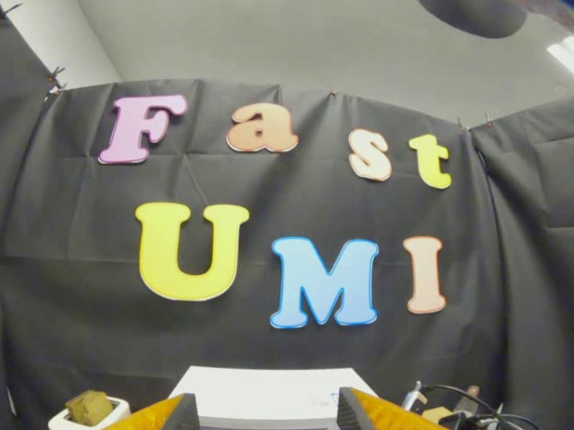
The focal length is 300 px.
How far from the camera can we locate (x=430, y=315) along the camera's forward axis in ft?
3.087

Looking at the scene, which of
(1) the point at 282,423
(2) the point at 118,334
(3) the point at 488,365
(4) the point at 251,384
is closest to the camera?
(1) the point at 282,423

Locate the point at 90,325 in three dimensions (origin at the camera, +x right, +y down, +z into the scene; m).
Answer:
(-0.583, 0.345, 0.672)

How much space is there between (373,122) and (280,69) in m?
1.788

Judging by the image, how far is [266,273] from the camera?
0.898 meters

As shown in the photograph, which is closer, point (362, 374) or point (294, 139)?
point (362, 374)

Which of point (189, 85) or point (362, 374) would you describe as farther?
point (189, 85)

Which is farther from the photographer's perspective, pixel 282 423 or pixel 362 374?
pixel 362 374

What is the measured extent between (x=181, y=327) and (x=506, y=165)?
61.39 inches

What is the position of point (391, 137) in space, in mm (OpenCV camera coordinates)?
(447, -395, 1191)

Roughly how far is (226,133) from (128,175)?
37.9 cm

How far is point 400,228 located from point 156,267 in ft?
2.803

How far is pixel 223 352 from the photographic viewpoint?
2.539 feet

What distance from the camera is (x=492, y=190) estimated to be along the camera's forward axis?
3.820 feet

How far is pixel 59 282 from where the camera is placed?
0.680 m

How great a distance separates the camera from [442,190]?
1.157m

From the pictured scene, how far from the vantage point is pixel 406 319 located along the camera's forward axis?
929 mm

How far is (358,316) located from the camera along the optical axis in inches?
35.38

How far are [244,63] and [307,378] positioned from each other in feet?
9.339

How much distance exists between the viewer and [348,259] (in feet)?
3.146

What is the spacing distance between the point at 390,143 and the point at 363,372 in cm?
101.4

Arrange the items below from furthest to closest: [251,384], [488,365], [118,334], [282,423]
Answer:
1. [488,365]
2. [118,334]
3. [251,384]
4. [282,423]

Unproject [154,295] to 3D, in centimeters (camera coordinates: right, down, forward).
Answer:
(-39.1, 25.9, 77.4)
